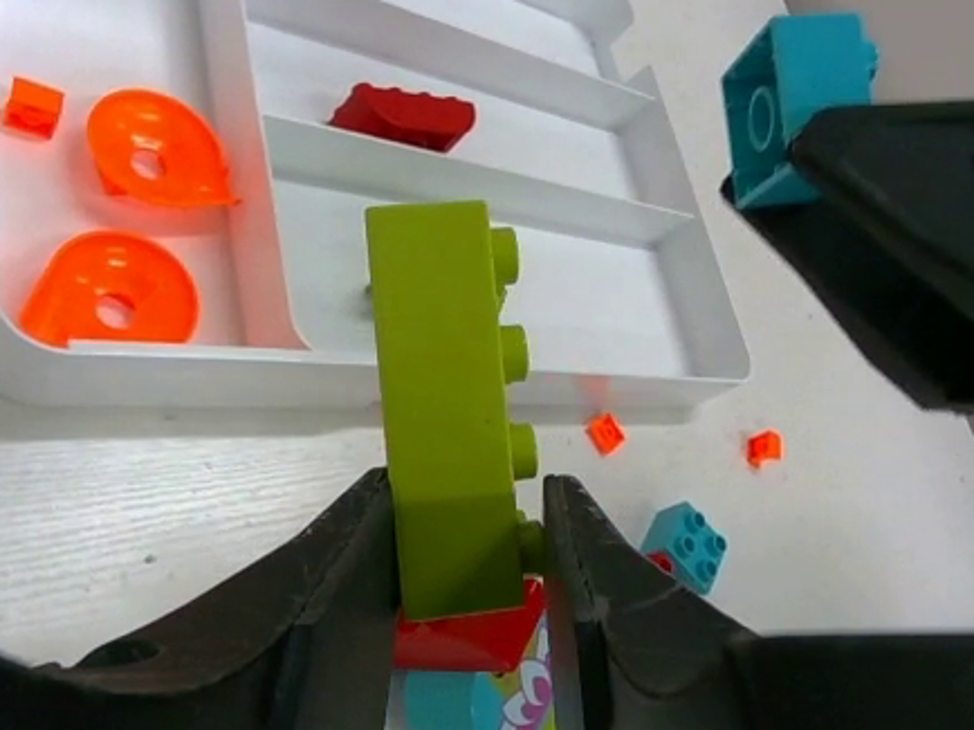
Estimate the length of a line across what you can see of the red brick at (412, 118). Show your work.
Actual size ≈ 6.0 cm
Endpoints: (338, 106), (473, 129)
Size in pixels = √((473 - 338)² + (129 - 106)²) = 137 px
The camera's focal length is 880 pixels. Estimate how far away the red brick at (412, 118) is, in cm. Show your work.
Distance = focal length × actual size / size in pixels = 880 × 6.0 / 137 = 38.5 cm
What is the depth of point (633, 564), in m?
0.10
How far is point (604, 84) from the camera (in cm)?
48.7
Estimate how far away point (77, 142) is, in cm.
30.9
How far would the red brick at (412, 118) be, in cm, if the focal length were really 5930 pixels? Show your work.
Distance = focal length × actual size / size in pixels = 5930 × 6.0 / 137 = 259.7 cm
